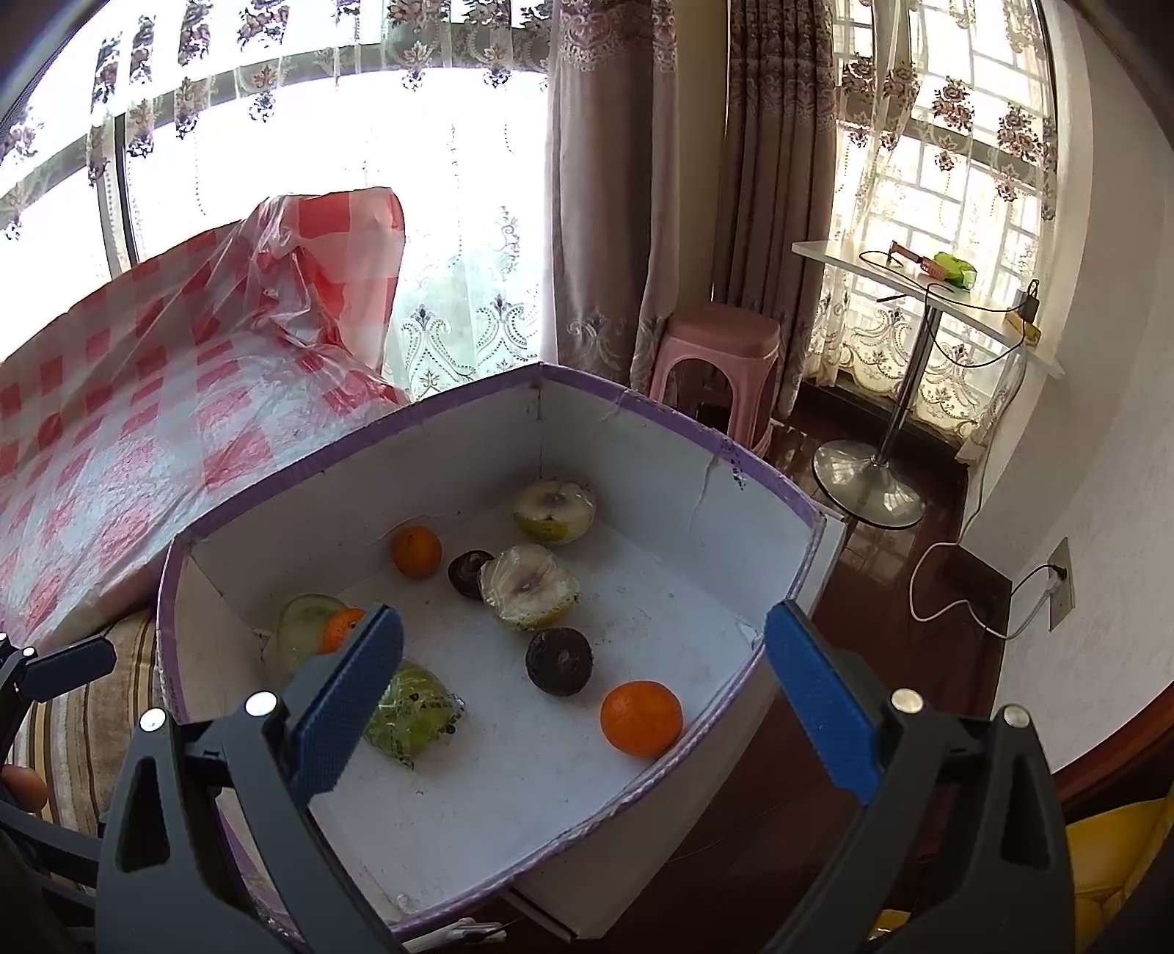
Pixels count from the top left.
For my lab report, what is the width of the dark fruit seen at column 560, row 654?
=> roughly 40 mm
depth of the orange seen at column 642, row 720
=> That's 212 mm.
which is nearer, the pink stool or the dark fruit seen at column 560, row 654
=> That would be the dark fruit.
